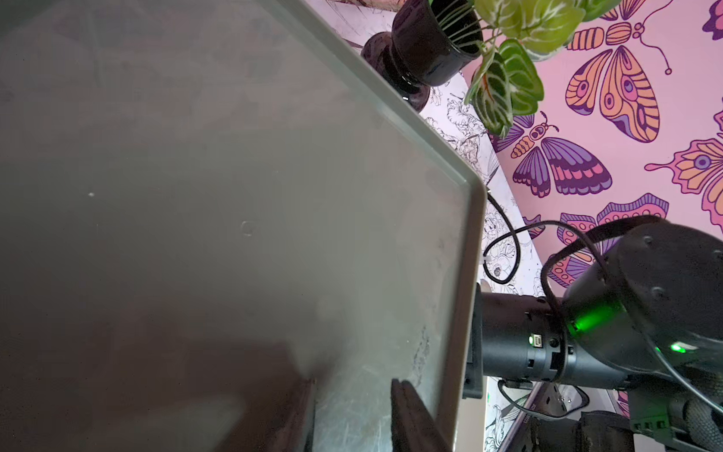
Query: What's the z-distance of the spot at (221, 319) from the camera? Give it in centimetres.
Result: 9.0 cm
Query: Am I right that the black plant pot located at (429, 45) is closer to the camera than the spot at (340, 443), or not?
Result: no
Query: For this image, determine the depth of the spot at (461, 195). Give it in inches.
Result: 7.2 in
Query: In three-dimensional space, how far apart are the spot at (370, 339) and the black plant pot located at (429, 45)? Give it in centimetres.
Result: 28.8 cm
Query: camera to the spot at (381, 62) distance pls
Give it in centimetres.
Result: 35.0 cm
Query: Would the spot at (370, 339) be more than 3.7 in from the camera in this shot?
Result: yes
